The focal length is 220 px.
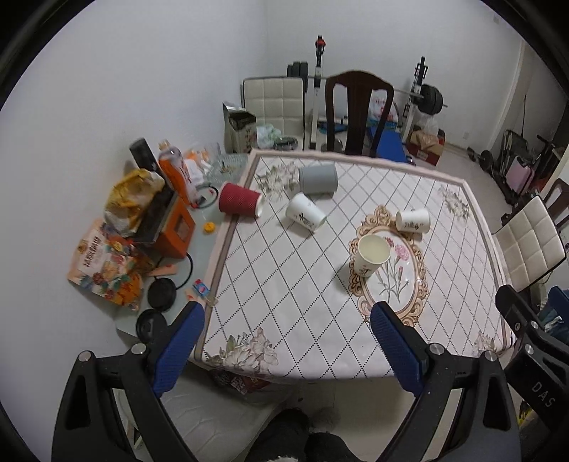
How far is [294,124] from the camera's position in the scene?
1.34 metres

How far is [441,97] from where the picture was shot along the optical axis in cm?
135.9

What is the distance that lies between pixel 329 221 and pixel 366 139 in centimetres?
153.9

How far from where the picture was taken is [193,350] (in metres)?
0.41

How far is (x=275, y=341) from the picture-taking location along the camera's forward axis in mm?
425

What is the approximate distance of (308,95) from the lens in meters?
1.91

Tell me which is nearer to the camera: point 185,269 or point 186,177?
point 185,269

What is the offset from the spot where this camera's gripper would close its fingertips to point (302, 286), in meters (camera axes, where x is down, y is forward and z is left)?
(0.071, 0.362, -0.037)

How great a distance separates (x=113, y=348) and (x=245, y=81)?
1.56 m

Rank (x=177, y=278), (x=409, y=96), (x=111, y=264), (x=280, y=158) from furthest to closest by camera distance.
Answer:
1. (x=409, y=96)
2. (x=280, y=158)
3. (x=177, y=278)
4. (x=111, y=264)

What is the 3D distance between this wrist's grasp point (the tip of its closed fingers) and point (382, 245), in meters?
0.38

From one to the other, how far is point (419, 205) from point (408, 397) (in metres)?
1.02

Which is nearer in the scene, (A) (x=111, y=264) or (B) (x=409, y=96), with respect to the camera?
(A) (x=111, y=264)

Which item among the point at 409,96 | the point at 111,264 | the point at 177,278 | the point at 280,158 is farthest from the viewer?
the point at 409,96

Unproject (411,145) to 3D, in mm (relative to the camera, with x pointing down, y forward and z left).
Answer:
(-1025, 1910, -1357)

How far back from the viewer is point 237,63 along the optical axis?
1041 mm

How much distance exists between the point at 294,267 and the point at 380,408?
100.0 cm

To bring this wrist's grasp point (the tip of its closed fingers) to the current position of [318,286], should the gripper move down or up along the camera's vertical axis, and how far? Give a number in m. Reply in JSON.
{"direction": "down", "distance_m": 0.071}

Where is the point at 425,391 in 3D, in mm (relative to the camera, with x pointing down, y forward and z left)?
(49, 47, -46)

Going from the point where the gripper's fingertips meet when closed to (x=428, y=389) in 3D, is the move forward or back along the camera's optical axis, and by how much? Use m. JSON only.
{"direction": "back", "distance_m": 0.083}

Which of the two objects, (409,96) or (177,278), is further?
(409,96)

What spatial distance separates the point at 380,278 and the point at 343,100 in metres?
2.28

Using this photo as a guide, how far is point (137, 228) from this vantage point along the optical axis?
0.45m

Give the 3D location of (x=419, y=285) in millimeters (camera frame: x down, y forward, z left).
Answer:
(115, 473, -340)

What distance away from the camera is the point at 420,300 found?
0.45 metres

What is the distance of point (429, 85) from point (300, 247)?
87.37 inches

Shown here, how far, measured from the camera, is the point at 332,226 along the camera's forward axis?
1.905 feet
